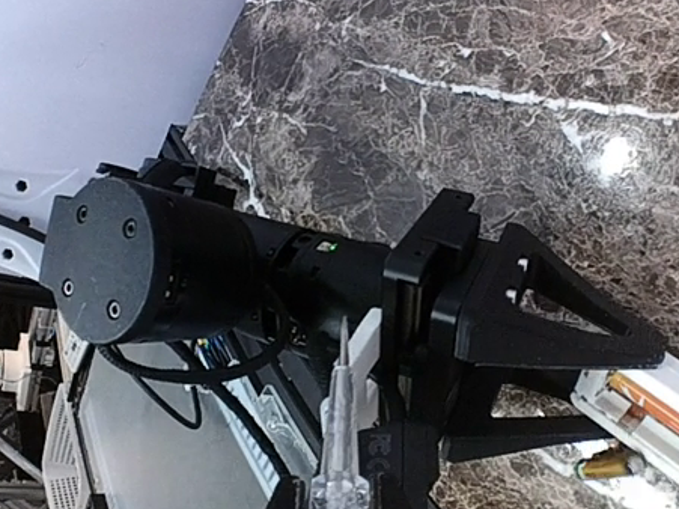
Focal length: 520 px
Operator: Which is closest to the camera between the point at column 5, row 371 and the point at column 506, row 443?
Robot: point at column 506, row 443
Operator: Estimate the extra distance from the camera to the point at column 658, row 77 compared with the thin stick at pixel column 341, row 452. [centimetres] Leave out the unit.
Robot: 10
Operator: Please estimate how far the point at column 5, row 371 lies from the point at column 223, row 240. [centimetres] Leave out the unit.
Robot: 123
